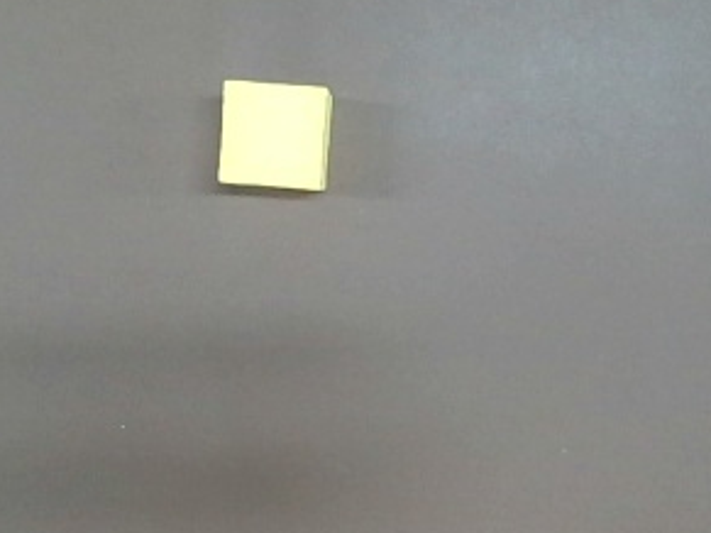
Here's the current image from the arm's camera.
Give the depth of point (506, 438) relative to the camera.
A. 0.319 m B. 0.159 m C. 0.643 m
C. 0.643 m
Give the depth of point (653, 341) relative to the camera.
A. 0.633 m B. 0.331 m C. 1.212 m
A. 0.633 m
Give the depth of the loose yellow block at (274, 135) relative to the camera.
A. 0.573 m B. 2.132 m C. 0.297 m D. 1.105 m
A. 0.573 m
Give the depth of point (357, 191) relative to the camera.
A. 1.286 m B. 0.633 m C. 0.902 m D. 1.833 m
B. 0.633 m
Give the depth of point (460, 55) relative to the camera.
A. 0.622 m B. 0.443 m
A. 0.622 m
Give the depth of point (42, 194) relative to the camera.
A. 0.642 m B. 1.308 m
A. 0.642 m
